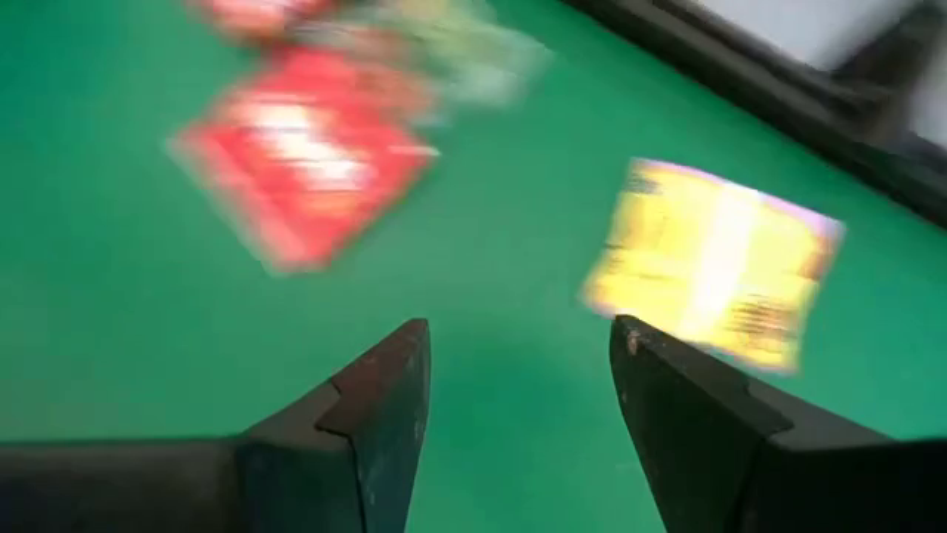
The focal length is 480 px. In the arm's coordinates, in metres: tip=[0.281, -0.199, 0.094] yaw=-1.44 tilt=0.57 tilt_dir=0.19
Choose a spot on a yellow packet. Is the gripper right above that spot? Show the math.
Yellow packet: at (718, 264)
Spot straight below the gripper: (505, 357)
Error right in the picture ≈ 0.090 m
Error up in the picture ≈ 0.039 m
Picture right, in the arm's axes = (cos(yaw), sin(yaw)) = (cos(-1.44), sin(-1.44)) = (0.130, -0.991)
Picture up, in the arm's axes = (-sin(yaw), cos(yaw)) = (0.991, 0.130)
Move = error right * picture right + error up * picture up = 0.090 * (0.130, -0.991) + 0.039 * (0.991, 0.130) = (0.050, -0.084) m
Goal = tip + move = (0.281, -0.199) + (0.050, -0.084) = (0.331, -0.283) m
Distance to move = sqrt(0.050^2 + (-0.084)^2) = 0.098 m
Lined up (within 0.02 m)? 0.098 >= 0.02, so no
